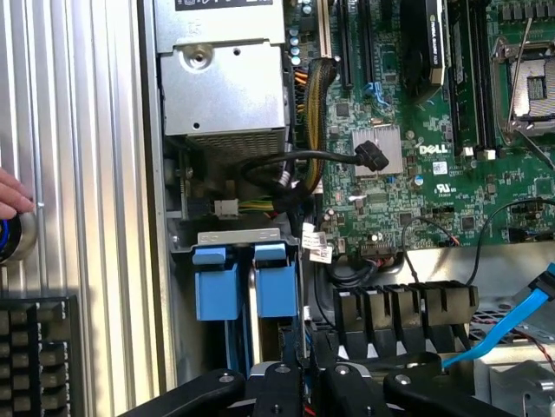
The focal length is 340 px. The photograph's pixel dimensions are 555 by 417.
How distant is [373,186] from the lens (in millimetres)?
322

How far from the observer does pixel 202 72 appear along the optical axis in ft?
0.579

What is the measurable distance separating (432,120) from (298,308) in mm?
238

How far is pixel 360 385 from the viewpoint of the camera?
99mm

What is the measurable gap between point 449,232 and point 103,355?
1.194ft

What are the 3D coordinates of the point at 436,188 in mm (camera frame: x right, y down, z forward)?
(151, -23, 321)

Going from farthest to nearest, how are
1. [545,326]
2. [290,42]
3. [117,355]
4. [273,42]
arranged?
1. [117,355]
2. [290,42]
3. [545,326]
4. [273,42]

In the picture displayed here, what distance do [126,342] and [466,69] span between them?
1.361 feet

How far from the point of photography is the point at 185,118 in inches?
6.92

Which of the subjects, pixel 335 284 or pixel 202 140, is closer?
pixel 202 140

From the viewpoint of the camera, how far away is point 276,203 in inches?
10.04

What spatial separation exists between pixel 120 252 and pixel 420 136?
0.317 meters

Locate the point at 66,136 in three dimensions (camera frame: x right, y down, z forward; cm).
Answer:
(-21.8, -7.8, 35.0)

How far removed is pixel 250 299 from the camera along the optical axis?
190mm

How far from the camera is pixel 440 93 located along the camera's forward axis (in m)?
0.323

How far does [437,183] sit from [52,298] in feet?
1.256

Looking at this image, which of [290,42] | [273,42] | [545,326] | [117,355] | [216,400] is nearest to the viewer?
[216,400]

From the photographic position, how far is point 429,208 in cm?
32.1

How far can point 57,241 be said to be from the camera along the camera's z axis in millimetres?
347

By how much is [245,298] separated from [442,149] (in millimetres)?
243

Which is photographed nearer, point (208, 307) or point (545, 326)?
point (208, 307)

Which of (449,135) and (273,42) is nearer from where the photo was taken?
(273,42)

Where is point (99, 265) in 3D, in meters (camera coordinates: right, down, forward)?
(-0.182, 0.054, 0.347)
